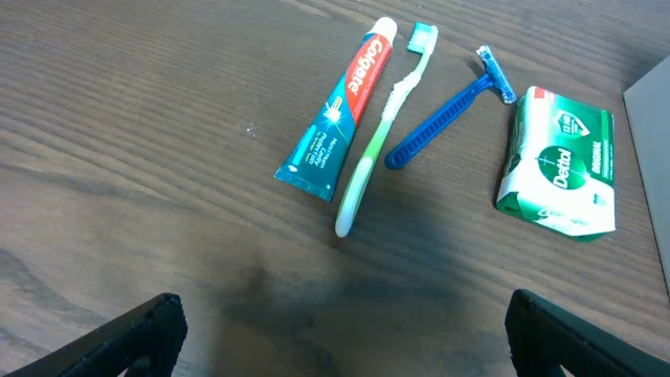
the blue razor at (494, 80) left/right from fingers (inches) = 4 to the right
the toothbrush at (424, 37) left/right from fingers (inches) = 3 to the right
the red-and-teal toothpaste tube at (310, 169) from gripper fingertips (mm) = 110
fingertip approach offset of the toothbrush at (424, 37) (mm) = 211
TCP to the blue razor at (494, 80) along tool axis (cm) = 18
